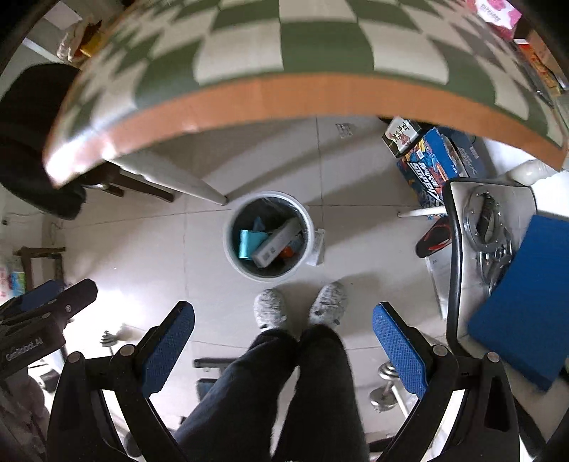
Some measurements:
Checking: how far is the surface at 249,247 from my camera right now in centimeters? 62.8 cm.
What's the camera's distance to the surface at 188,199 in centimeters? 91.2 cm.
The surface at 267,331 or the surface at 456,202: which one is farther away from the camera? The surface at 267,331.
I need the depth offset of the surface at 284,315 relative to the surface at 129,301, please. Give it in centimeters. -16.5 cm.
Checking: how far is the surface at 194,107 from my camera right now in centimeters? 15.9 cm.
